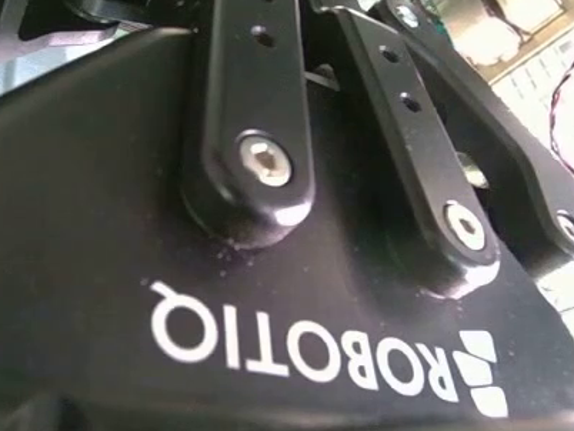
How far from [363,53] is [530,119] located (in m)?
0.145

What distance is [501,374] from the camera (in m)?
0.086

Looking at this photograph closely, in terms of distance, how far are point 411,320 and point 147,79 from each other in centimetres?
5.2

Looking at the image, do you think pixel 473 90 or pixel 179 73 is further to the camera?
pixel 473 90

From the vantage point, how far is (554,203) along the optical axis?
0.370 feet

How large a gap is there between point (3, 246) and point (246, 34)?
2.03 inches

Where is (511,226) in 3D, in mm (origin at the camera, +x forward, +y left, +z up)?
(114, -43, -2)

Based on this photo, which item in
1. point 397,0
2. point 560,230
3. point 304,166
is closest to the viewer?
point 304,166

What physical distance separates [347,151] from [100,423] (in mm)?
61

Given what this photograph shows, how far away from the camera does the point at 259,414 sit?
2.46 inches

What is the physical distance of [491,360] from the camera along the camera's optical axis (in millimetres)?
87

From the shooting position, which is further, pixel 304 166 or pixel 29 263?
pixel 304 166

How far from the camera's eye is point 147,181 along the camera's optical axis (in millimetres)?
73

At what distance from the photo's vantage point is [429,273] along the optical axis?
0.279 ft

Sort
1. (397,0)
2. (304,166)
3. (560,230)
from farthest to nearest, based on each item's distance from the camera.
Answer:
(397,0) → (560,230) → (304,166)

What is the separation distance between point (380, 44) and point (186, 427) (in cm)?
8.0

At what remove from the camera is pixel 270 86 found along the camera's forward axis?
0.277ft

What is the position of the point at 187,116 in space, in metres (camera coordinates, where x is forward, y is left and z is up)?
(0.081, 0.015, 0.015)

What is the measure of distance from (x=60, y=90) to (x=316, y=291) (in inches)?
1.73

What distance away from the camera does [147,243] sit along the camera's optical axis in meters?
0.067

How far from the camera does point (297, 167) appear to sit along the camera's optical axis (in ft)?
0.252

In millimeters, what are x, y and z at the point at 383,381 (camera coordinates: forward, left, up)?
(74, -12, -21)

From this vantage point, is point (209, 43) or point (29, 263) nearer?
point (29, 263)
